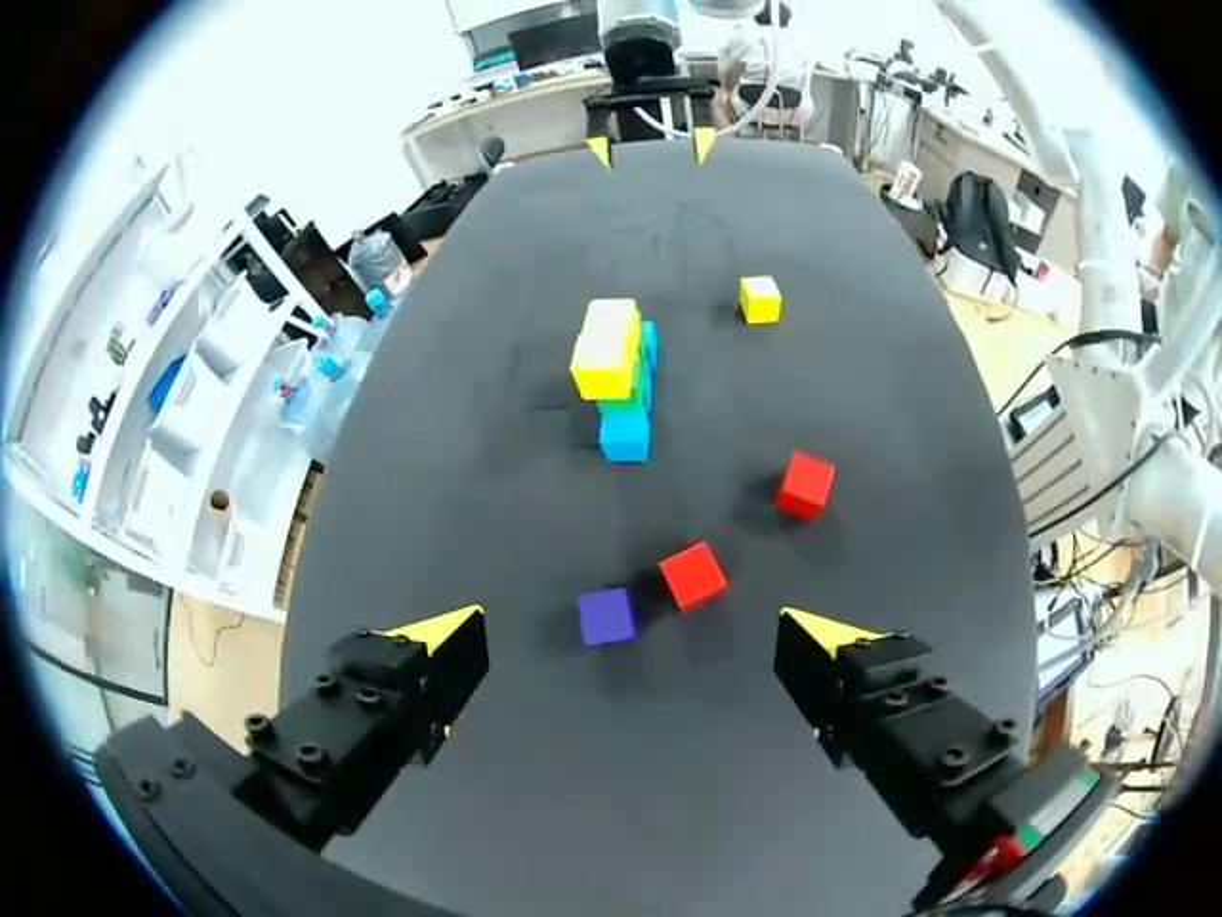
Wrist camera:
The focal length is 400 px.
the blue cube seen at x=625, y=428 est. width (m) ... 0.034
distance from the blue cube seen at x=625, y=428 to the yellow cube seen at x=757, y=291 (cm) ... 17.6
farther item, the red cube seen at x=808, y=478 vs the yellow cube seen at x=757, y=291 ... yellow cube
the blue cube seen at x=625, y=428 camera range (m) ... 0.272
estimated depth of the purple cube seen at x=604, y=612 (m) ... 0.223
